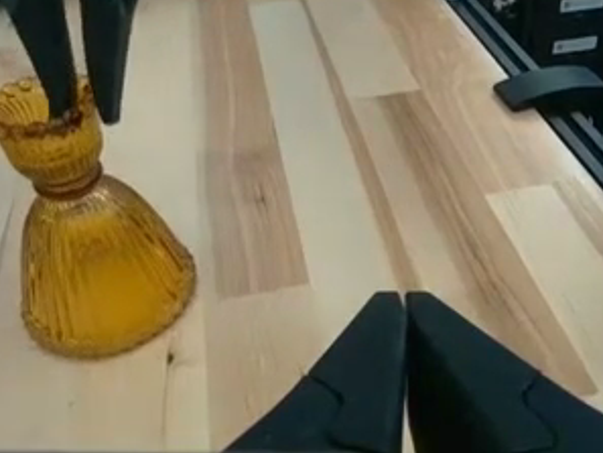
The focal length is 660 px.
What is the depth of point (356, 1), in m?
0.542
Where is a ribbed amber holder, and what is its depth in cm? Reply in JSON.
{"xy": [108, 275], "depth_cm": 25.3}
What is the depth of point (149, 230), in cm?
26.6
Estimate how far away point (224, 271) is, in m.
0.303
